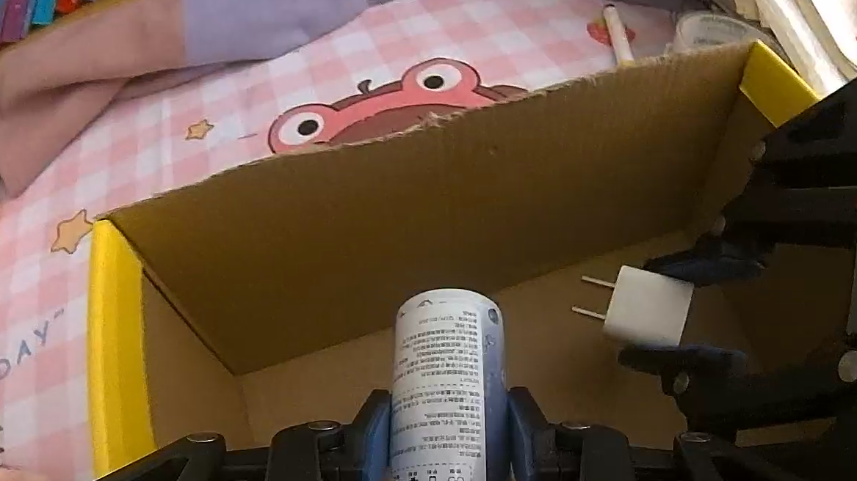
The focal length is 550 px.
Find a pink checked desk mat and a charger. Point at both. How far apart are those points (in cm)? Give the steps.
Pink checked desk mat: pixel (158, 145), depth: about 32.6 cm
Charger: pixel (647, 306), depth: about 18.1 cm
Gap across the image: about 28.4 cm
Depth gap = 32.6 - 18.1 = 14.5 cm
Straight-line distance = sqrt(gap across the image^2 + depth gap^2) = sqrt(28.4^2 + 14.5^2) = 31.9 cm
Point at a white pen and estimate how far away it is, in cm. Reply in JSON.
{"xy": [616, 34], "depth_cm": 35.9}
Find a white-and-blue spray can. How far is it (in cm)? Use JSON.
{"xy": [449, 416], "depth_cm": 12.7}
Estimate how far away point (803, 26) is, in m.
0.280
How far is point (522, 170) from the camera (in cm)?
18.7
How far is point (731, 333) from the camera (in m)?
0.234
